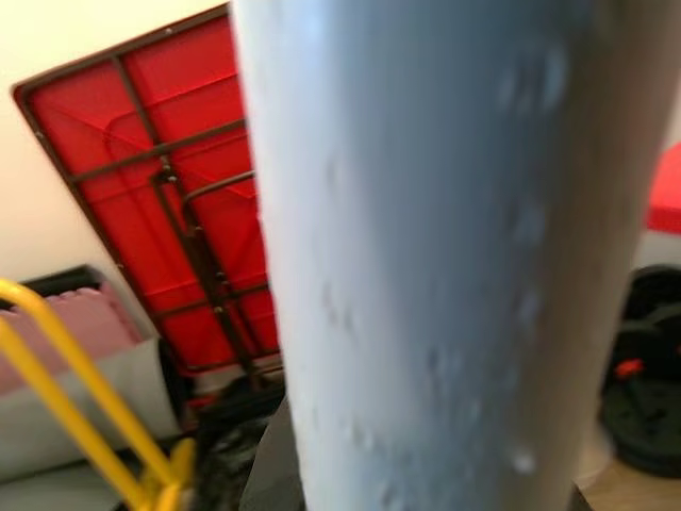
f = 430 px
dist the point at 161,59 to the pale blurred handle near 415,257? My estimate is 41.8 inches.
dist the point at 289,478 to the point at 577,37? My estimate is 2.9 inches.
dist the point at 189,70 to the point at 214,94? My estimate is 2.7 inches.
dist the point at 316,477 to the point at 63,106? My estimate is 45.8 inches.
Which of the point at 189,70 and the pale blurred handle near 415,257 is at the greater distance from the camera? Looks like the point at 189,70.
